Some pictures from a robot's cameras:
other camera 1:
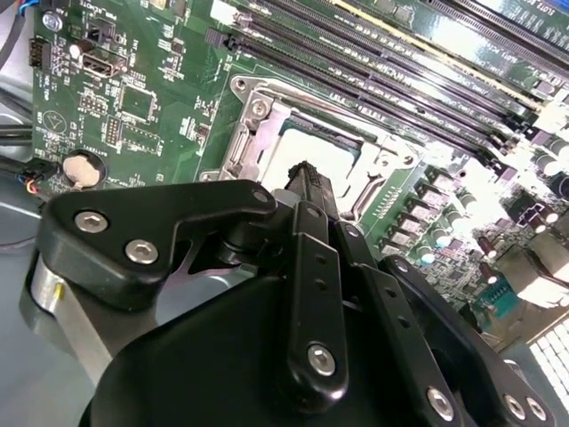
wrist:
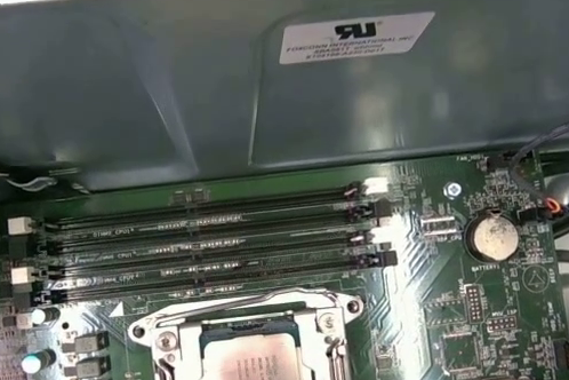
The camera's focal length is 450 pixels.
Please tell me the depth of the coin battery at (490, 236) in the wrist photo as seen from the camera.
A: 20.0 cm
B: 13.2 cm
A
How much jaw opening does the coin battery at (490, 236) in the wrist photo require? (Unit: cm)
2.4 cm
